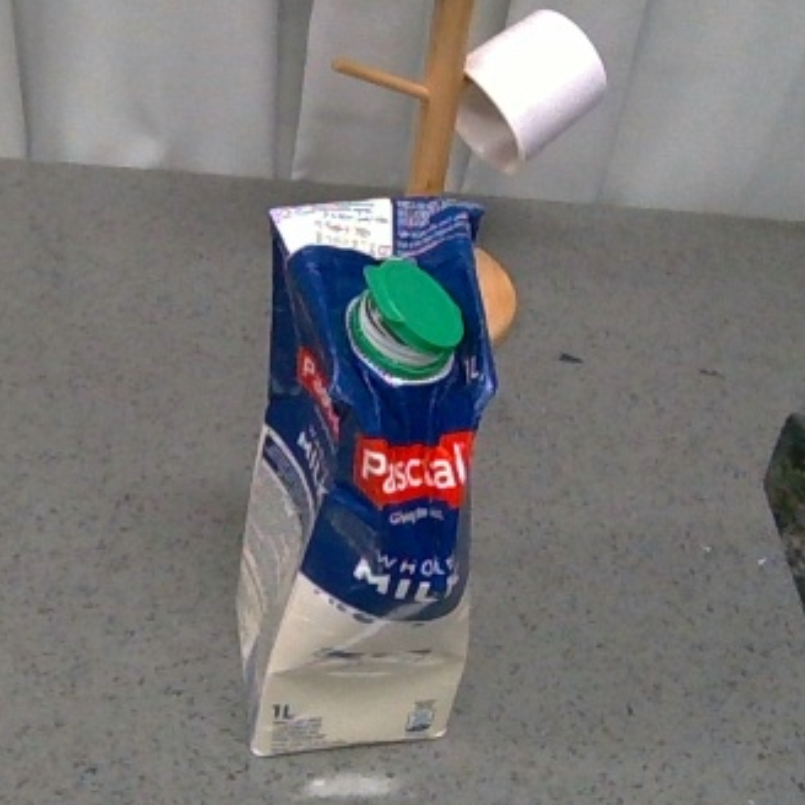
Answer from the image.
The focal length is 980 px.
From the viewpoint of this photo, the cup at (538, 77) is 51.9 centimeters away.
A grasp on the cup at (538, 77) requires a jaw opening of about 6.2 centimeters.
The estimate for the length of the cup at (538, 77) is 8.8 centimeters.
